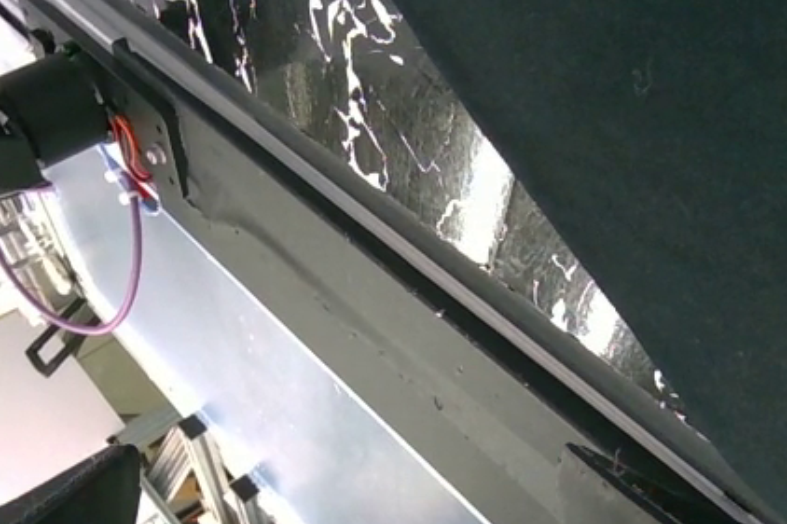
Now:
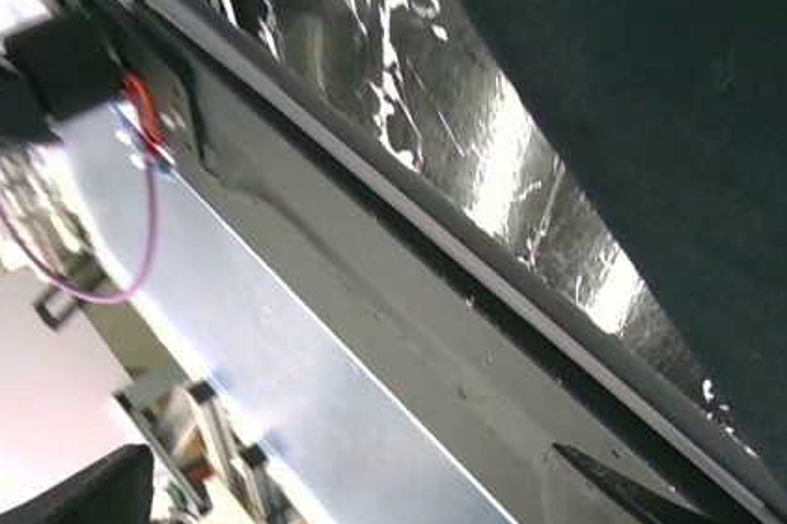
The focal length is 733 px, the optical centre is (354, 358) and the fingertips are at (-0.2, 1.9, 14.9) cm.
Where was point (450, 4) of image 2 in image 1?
[403, 31]
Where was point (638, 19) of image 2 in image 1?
[567, 36]
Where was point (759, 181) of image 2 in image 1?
[683, 177]
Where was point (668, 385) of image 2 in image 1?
[623, 378]
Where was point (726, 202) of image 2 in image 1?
[656, 198]
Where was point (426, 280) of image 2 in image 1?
[398, 295]
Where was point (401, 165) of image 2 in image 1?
[370, 185]
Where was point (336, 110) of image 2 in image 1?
[308, 139]
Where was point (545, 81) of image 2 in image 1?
[491, 97]
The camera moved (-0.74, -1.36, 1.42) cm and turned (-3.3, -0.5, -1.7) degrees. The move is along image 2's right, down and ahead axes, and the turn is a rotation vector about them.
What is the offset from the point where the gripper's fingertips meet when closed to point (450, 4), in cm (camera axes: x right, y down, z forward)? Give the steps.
In image 1: (403, 31)
Lens distortion: small
Corrected for the turn = (403, 31) rotated by (3.3, 0.5, 1.7) degrees = (421, -19)
Disparity in x = 421 - 450 = -29 px
Pixels from centre = 421 - 354 = 67 px
Depth = (focal length * move right - pixels from centre * move ahead) / disparity = (733 * (-0.74) - 67 * 1.42) / (-29) = (-542.42 - 95.14) / (-29) = -637.56 / (-29) = 22.0 cm
Right of the camera = (x - centre x) * depth / focal length = (450 - 354) * 22.0 / 733 = 2.9 cm
Down from the camera = (y - centre y) * depth / focal length = (4 - 358) * 22.0 / 733 = -10.6 cm
From the fingertips = (right, down, depth) - fingertips = (2.9, -10.6, 22.0) - (-0.2, 1.9, 14.9) = (3.1, -12.5, 7.1) cm
Between the fingers? no
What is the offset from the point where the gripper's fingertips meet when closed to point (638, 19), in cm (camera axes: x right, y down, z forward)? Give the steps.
In image 1: (567, 36)
Lens distortion: small
Corrected for the turn = (567, 36) rotated by (3.3, 0.5, 1.7) degrees = (590, -10)
Disparity in x = 590 - 638 = -48 px
Pixels from centre = 590 - 354 = 236 px
Depth = (focal length * move right - pixels from centre * move ahead) / disparity = (733 * (-0.74) - 236 * 1.42) / (-48) = (-542.42 - 335.12) / (-48) = -877.54 / (-48) = 18.3 cm
Right of the camera: about 7.2 cm
Down from the camera: about -8.6 cm
From the fingertips = (right, down, depth) - fingertips = (7.2, -8.6, 18.3) - (-0.2, 1.9, 14.9) = (7.4, -10.5, 3.4) cm
Between the fingers? no
